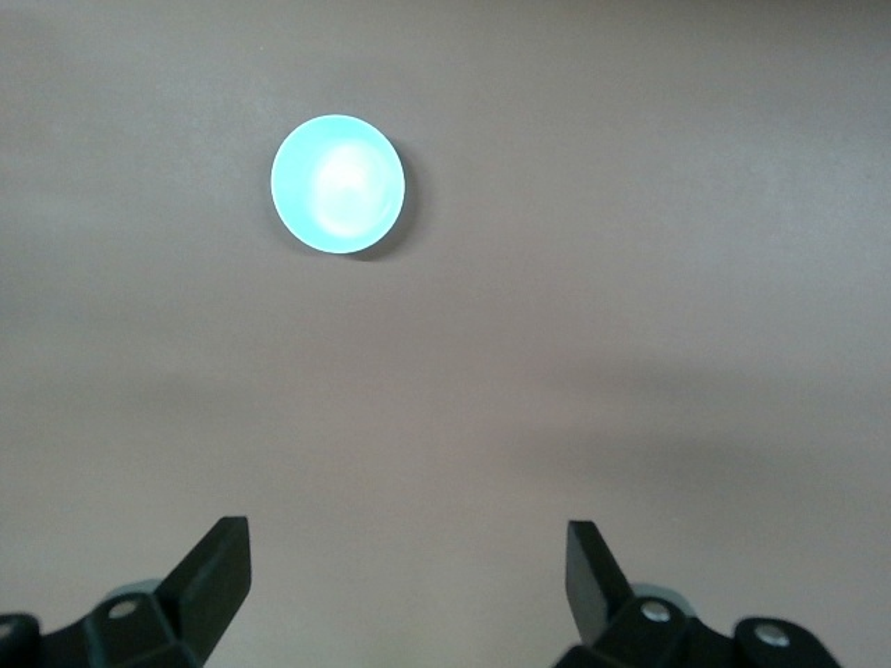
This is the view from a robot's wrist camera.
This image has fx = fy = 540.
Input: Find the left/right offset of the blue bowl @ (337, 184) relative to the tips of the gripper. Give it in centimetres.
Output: 9.3 to the left
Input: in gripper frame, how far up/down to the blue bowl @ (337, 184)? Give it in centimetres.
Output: 16.4 up
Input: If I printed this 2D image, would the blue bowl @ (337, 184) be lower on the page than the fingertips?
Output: no
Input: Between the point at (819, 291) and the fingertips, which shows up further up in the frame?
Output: the point at (819, 291)
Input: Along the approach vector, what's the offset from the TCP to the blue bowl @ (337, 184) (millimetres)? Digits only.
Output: 378
